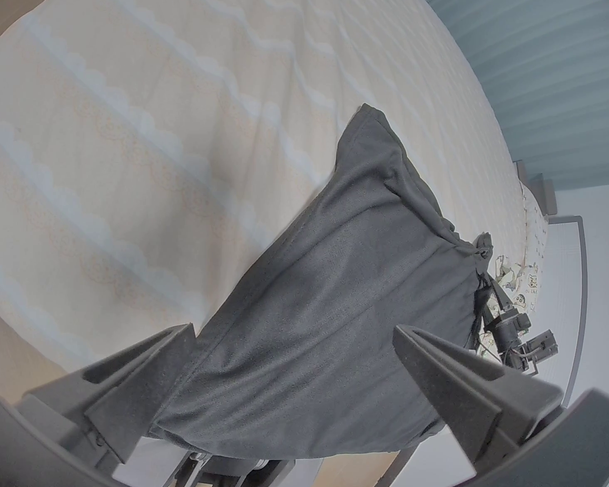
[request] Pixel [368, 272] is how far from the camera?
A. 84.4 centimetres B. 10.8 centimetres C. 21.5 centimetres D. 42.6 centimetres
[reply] C
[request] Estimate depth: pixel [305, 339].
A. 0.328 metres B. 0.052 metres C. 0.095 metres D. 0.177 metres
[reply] D
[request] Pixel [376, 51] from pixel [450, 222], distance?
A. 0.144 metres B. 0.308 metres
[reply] B
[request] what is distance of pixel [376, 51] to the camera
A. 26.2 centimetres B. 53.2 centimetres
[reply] A
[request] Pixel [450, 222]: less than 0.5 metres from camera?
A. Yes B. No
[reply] A
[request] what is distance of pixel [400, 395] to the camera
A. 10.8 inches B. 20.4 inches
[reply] A
